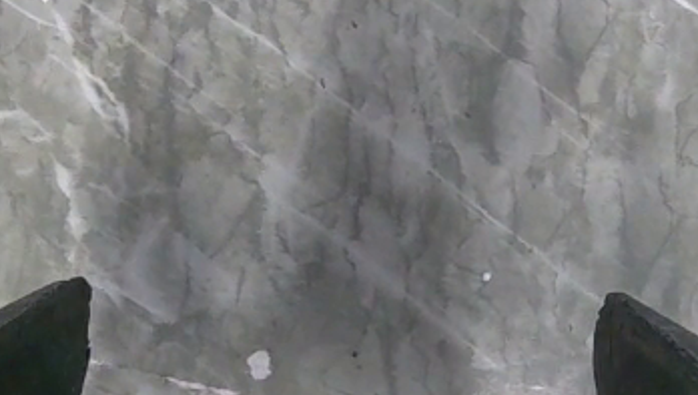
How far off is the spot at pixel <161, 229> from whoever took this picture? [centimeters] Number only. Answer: 21.5
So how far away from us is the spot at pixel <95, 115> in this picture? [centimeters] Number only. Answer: 21.5
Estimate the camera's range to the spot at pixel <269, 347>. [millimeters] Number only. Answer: 215
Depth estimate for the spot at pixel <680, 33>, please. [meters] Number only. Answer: 0.225
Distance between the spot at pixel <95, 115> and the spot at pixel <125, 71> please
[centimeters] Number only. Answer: 1.3
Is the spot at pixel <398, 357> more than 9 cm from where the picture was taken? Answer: Yes.
